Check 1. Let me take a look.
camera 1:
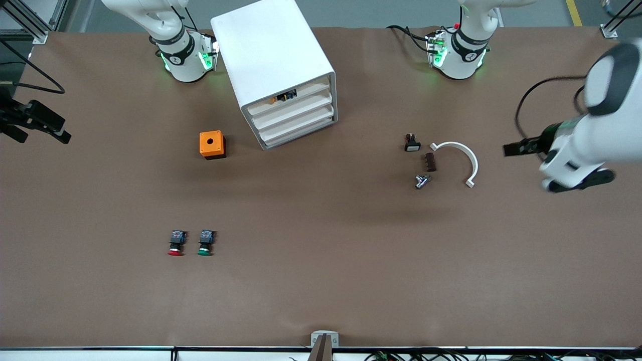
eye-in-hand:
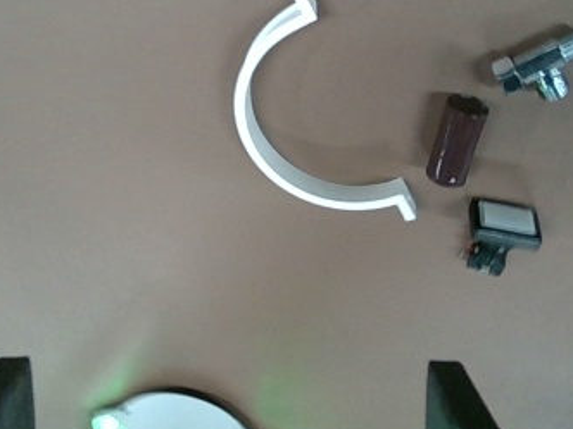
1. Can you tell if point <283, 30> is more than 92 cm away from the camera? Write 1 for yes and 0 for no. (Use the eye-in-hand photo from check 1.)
0
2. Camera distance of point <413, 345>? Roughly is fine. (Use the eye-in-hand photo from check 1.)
62 cm
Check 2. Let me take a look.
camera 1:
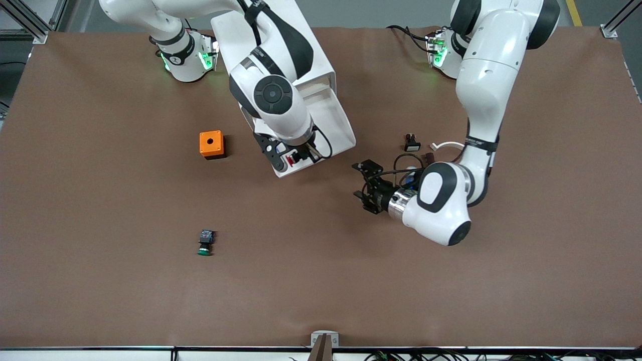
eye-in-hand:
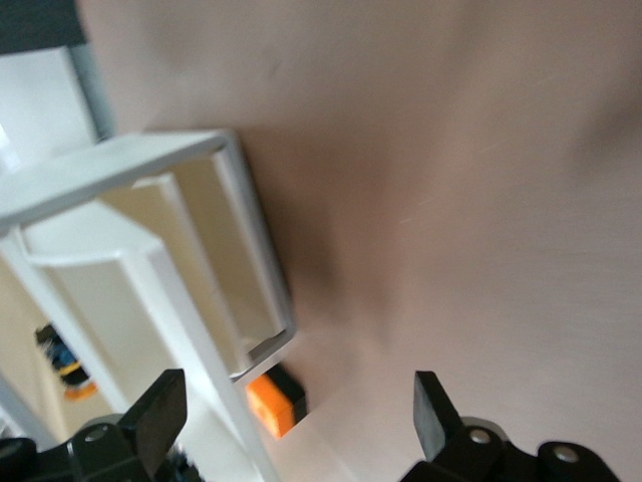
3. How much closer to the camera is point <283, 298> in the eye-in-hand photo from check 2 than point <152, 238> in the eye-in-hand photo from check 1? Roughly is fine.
8 cm
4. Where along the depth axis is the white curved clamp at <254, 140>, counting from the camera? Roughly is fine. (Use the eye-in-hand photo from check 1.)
48 cm
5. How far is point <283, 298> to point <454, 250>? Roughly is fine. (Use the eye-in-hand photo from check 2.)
28 cm
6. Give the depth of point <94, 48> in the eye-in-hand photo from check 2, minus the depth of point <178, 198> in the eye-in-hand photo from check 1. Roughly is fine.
10 cm
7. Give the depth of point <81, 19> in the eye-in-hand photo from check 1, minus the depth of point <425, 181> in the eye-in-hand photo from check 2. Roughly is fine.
21 cm
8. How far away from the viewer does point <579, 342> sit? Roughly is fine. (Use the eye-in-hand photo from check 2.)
22 cm
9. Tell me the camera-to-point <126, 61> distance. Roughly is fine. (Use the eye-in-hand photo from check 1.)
48 cm
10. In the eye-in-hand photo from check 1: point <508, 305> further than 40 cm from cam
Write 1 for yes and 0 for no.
1
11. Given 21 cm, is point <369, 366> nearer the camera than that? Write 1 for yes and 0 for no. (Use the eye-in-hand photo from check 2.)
0
